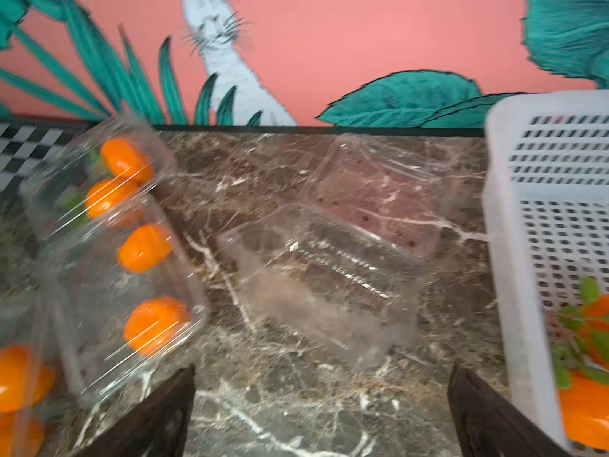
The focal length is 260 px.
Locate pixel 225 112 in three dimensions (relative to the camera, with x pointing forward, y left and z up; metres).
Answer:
(0.447, 0.131, 0.182)

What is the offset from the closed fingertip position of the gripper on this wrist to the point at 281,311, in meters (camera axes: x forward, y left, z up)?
(0.206, 0.033, -0.038)

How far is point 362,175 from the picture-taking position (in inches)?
14.13

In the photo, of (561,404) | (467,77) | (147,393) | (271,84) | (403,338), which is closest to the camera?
(561,404)

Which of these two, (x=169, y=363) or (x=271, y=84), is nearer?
(x=169, y=363)

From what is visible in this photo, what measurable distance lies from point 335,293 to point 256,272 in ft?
0.333

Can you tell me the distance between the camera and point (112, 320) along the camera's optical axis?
1.083 feet

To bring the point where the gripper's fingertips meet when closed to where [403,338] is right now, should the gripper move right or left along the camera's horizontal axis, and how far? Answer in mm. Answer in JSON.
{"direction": "right", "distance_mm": 100}

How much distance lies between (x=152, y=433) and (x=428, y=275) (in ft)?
0.940

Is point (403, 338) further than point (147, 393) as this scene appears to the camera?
No

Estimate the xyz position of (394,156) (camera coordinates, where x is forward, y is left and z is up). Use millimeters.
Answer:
(363, -131, 96)

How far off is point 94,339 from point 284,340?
0.234 meters

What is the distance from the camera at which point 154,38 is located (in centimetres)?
36.1

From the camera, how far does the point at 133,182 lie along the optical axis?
351 millimetres

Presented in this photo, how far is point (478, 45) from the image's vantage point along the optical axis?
285mm

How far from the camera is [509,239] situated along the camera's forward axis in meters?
0.186

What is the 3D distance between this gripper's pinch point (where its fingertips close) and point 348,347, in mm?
195

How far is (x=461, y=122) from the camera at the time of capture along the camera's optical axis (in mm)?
367

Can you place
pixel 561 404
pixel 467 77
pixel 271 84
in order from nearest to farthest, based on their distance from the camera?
pixel 561 404
pixel 467 77
pixel 271 84

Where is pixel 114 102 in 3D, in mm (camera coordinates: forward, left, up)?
(464, 322, 200)

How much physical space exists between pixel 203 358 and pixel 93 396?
0.417 ft

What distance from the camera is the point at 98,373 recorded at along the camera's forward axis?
306 mm

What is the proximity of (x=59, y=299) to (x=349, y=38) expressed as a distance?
0.478 meters

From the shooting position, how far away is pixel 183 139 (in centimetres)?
43.9

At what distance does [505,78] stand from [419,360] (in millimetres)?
334

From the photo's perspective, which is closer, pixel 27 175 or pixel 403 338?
pixel 403 338

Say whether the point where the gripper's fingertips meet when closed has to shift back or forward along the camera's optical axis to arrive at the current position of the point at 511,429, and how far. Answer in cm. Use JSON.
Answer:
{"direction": "back", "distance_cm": 3.2}
